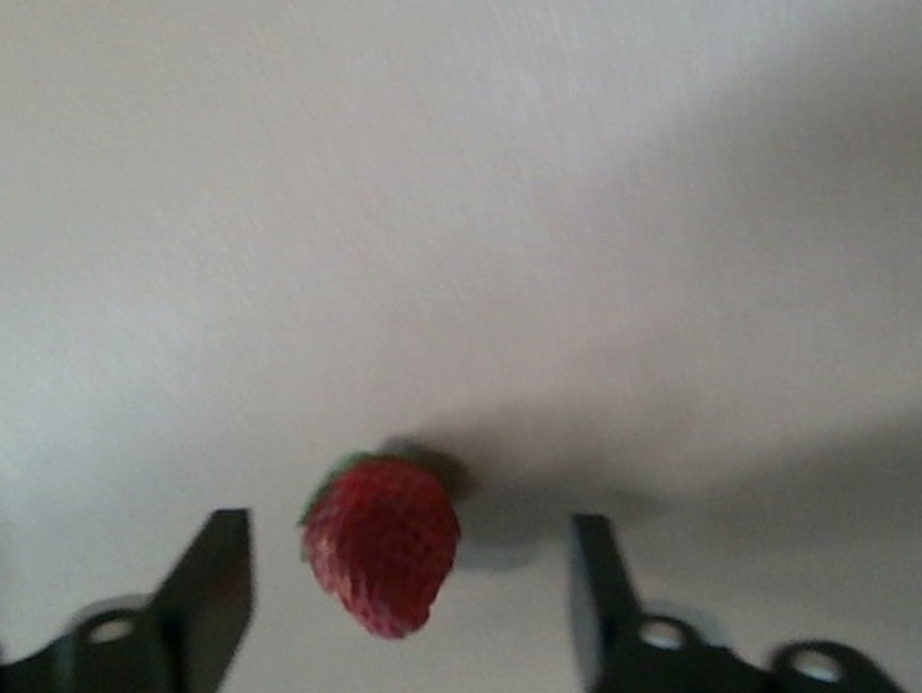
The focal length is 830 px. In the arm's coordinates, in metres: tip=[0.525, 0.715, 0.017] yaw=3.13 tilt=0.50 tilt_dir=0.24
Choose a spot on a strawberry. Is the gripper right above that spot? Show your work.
Strawberry: at (381, 524)
Where the gripper would land: (427, 538)
Error right in the picture ~ -0.008 m
Error up in the picture ~ 0.004 m
Picture right, in the arm's axes = (cos(yaw), sin(yaw)) = (cos(3.13), sin(3.13)) = (-1.000, 0.012)
Picture up, in the arm's axes = (-sin(yaw), cos(yaw)) = (-0.012, -1.000)
Move = error right * picture right + error up * picture up = -0.008 * (-1.000, 0.012) + 0.004 * (-0.012, -1.000) = (0.008, -0.004) m
Goal = tip + move = (0.525, 0.715) + (0.008, -0.004) = (0.533, 0.711) m
Distance to move = sqrt(0.008**2 + (-0.004)**2) = 0.009 m
Lined up (within 0.02 m)? 0.009 < 0.02, so yes
